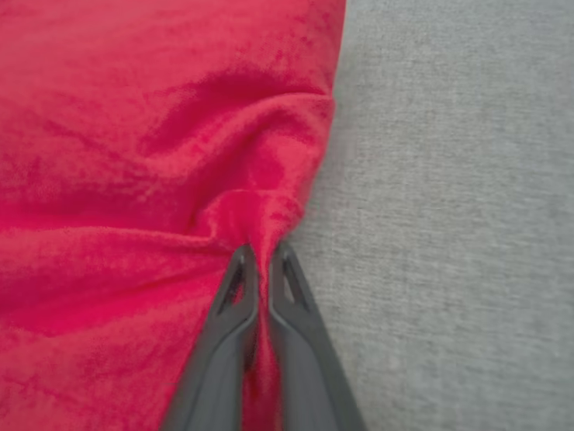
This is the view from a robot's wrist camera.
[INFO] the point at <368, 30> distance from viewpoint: 0.18m
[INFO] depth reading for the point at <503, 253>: 0.11m
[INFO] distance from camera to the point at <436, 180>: 0.12m
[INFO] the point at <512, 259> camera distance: 0.11m
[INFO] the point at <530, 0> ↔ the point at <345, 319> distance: 0.18m
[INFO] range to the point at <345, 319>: 0.10m
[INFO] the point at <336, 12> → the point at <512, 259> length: 0.09m
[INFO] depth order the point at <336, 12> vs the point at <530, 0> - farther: the point at <530, 0>
